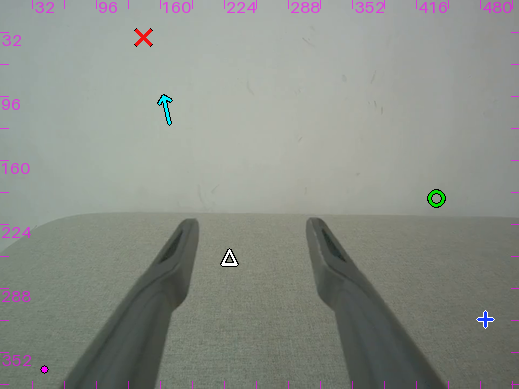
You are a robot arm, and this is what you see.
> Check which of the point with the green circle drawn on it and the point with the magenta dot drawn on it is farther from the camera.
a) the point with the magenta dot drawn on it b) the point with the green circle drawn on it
b) the point with the green circle drawn on it
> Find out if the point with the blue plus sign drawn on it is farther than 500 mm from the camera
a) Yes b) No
b) No
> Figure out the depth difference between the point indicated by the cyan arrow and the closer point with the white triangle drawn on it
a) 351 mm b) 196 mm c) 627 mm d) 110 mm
b) 196 mm
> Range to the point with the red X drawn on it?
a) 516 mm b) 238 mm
a) 516 mm
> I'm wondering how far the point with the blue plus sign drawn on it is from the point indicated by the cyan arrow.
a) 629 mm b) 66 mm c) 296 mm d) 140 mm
a) 629 mm
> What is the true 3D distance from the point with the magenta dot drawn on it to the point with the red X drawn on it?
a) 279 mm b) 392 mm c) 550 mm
c) 550 mm
